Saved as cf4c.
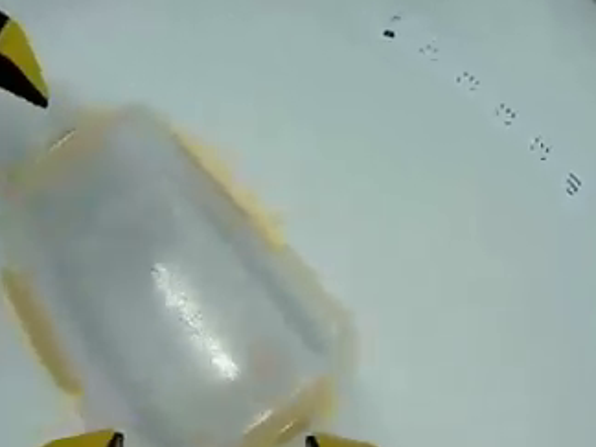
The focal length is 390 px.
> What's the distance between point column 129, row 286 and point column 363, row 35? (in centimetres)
28.3 centimeters.
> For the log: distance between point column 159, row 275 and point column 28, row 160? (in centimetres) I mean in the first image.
15.1 centimeters.
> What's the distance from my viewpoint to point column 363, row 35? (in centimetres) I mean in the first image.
31.8 centimeters.
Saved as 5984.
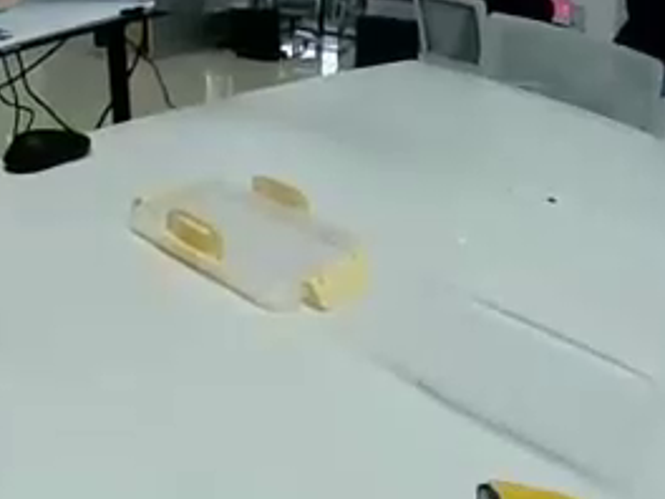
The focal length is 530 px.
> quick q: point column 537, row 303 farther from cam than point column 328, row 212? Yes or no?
No.
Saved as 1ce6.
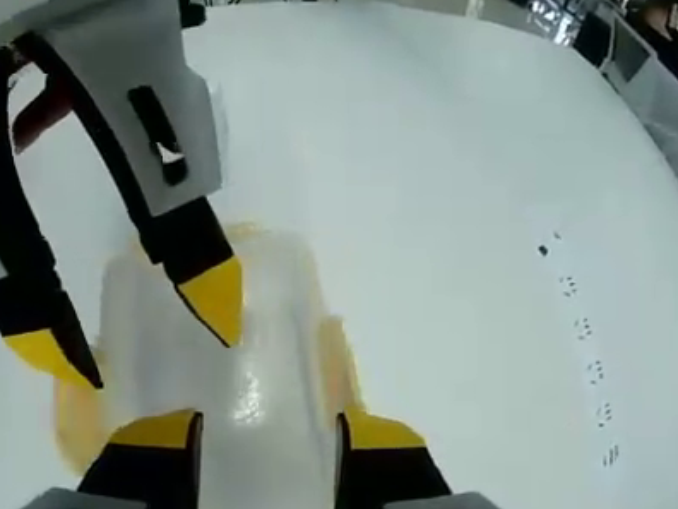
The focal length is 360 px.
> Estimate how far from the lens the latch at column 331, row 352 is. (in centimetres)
22.7 centimeters.
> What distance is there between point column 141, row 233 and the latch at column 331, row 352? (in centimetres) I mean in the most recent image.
16.2 centimeters.
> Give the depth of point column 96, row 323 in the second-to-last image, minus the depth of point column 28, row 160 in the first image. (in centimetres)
5.7 centimeters.
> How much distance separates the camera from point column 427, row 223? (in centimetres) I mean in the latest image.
29.1 centimeters.
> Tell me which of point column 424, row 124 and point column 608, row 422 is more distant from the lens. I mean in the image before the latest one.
Point column 424, row 124.
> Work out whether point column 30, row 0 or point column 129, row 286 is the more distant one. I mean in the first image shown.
Point column 30, row 0.
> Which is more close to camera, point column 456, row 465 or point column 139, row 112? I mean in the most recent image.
Point column 139, row 112.
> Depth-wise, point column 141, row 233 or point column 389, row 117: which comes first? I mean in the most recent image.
Point column 141, row 233.
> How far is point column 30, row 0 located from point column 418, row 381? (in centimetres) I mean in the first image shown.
57.4 centimeters.
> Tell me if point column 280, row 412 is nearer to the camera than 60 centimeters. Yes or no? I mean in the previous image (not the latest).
Yes.
